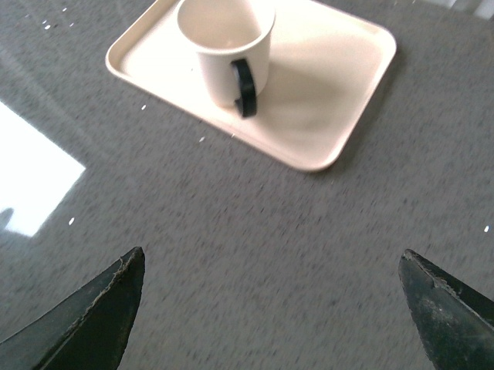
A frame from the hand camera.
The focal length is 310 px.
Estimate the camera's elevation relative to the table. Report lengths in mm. 291 millimetres.
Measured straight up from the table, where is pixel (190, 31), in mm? 72 millimetres.
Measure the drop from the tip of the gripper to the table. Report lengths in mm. 189 millimetres.
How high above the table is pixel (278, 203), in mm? 0 millimetres.
